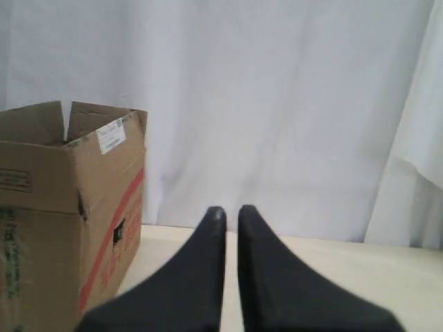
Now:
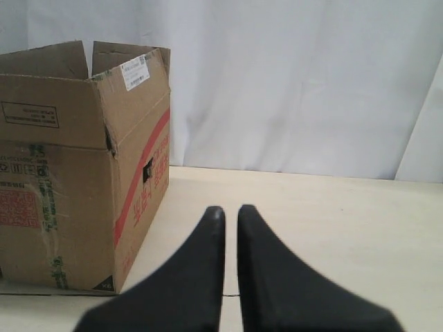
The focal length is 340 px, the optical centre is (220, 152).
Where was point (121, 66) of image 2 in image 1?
[97, 131]
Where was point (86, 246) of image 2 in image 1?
[47, 315]
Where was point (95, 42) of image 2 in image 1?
[73, 102]
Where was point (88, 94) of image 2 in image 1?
[64, 160]
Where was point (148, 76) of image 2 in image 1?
[124, 138]
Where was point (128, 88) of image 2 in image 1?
[103, 152]
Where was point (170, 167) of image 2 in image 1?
[142, 225]
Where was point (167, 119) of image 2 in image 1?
[140, 178]
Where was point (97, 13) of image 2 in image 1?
[79, 76]
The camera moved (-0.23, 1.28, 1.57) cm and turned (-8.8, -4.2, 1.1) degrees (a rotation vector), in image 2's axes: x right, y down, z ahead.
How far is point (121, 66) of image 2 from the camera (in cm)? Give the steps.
Match in image 1: (97, 131)
Lens distortion: small
Without the rotation = (97, 131) rotated by (8.8, 4.2, -1.1) degrees = (121, 81)
Parallax in y = 81 - 66 = 15 px
Pixels from centre = 81 - 152 = -71 px
Depth = (focal length × move down - pixels from centre × move ahead) / parallax = (340 × 1.28 - (-71) × 1.57) / 15 = (435.2 - (-111.47)) / 15 = 546.67 / 15 = 36.4 cm
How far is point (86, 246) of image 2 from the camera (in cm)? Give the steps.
Match in image 1: (47, 315)
Lens distortion: small
Without the rotation = (47, 315) rotated by (8.8, 4.2, -1.1) degrees = (88, 253)
Parallax in y = 253 - 246 = 7 px, too small to triangulate
Depth by eye ≈ 37.1 cm
